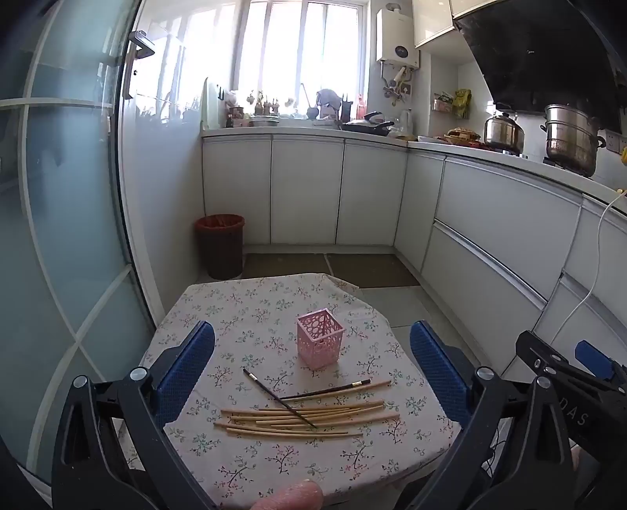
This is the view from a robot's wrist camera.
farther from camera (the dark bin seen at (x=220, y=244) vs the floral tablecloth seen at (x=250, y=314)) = The dark bin
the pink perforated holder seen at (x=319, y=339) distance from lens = 43.8 centimetres
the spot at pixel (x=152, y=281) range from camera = 55.2 centimetres
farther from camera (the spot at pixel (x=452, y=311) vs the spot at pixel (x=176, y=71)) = The spot at pixel (x=452, y=311)
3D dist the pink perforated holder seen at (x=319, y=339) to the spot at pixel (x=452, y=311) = 83.0 centimetres
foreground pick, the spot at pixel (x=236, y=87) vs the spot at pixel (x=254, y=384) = The spot at pixel (x=254, y=384)
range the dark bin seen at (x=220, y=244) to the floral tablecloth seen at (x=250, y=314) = 63.0 centimetres
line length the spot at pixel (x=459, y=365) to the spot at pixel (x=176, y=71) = 116.1 centimetres
